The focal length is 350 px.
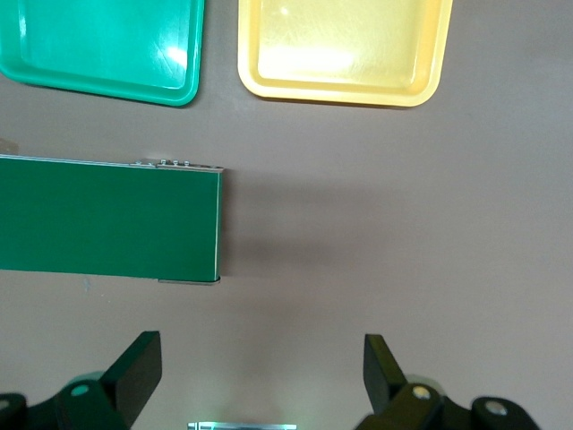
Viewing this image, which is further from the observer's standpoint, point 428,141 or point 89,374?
point 89,374

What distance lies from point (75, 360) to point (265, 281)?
0.352 metres

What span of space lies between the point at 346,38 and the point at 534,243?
1.410ft

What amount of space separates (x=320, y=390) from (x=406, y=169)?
15.95 inches

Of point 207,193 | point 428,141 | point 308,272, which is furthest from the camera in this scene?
point 308,272

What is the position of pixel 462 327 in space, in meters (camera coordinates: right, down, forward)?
(0.294, 0.188, 0.583)

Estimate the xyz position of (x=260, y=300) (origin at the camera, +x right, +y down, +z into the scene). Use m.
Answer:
(-0.046, 0.135, 0.557)

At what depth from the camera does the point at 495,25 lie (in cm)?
45.9

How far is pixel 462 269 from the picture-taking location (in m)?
0.554

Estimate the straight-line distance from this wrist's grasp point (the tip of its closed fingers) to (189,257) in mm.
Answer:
323

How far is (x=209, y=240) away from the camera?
0.462 metres

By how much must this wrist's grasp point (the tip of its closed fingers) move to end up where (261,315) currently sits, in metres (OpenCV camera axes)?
(-0.033, 0.102, 0.401)

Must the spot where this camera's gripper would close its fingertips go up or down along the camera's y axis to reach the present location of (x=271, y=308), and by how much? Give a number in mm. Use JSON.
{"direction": "down", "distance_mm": 90}

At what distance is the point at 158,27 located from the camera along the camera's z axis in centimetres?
44.7

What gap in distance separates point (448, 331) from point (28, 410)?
2.001 feet

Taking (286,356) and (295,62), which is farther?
(286,356)

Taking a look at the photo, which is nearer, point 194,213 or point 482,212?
point 194,213

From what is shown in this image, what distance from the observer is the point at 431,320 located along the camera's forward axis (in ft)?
1.893

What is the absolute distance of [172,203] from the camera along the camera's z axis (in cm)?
44.2

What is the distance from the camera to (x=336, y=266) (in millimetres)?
545

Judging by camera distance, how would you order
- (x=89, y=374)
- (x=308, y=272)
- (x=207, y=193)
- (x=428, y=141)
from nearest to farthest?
(x=207, y=193) < (x=428, y=141) < (x=308, y=272) < (x=89, y=374)

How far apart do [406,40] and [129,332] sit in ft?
1.995

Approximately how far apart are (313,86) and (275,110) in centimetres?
6.1

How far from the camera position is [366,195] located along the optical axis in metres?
0.516

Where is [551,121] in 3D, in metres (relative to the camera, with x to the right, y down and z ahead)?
(0.380, -0.137, 0.496)

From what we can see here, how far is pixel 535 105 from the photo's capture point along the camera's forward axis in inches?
19.25

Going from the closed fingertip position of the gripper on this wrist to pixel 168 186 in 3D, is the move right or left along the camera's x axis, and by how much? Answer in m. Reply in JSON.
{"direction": "left", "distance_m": 0.140}
